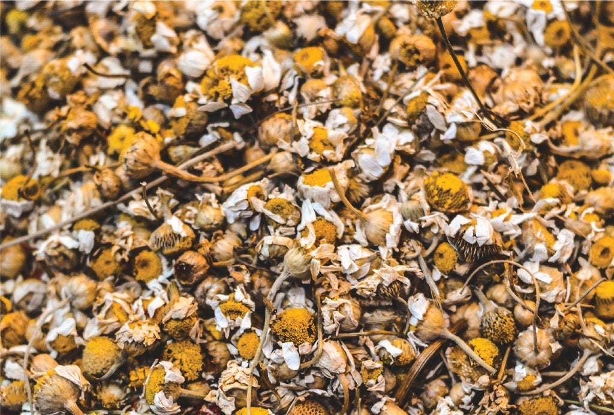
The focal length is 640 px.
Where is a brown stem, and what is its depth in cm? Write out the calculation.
Pixel: (264, 333)
Opposite edges: (248, 412), (283, 271)
Apparent size = sqrt((283 - 248)**2 + (412 - 271)**2) = 145 px
Real size ~ 2.0 cm
Depth = focal length * real size / apparent size = 640 * 2.0 / 145 = 8.8 cm
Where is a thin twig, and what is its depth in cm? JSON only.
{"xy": [584, 294], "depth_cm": 8.7}
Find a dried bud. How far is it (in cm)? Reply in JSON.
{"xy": [141, 155], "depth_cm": 9.5}
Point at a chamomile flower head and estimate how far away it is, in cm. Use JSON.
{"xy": [446, 192], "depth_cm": 9.1}
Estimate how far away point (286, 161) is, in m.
0.10
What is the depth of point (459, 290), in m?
0.09
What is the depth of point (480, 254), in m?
0.09
